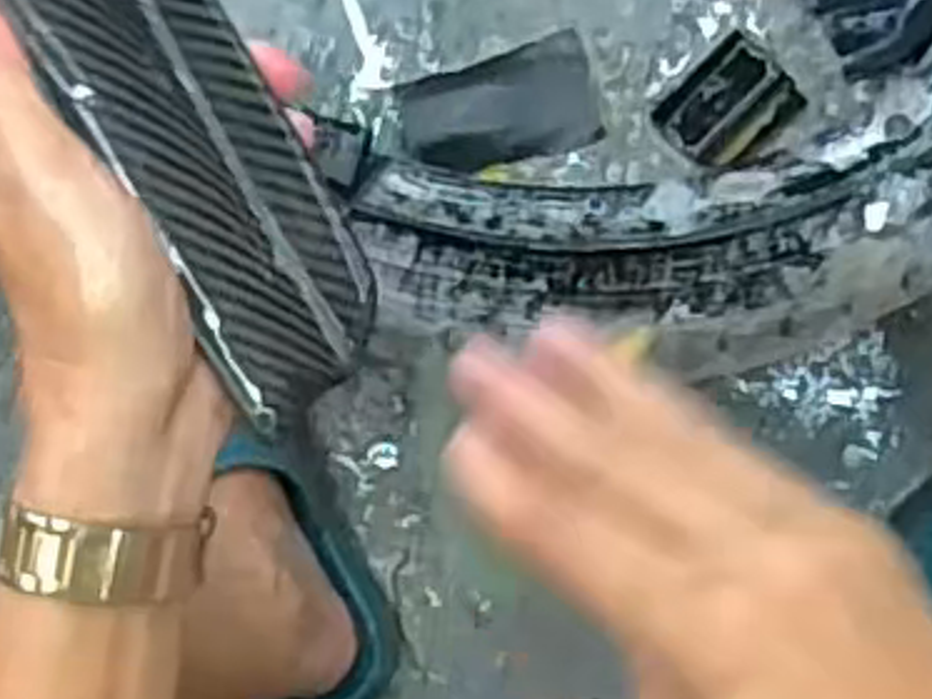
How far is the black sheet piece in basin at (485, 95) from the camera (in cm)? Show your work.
Opposite edges: (401, 147), (595, 81)
Physical size ≈ 12.1 cm
Size in pixels = √((595 − 401)² + (147 − 81)²) = 205 px
Focal length ≈ 1390 px
Depth = focal length × physical size ÷ size in pixels = 1390 × 12.1 ÷ 205 = 82.0 cm
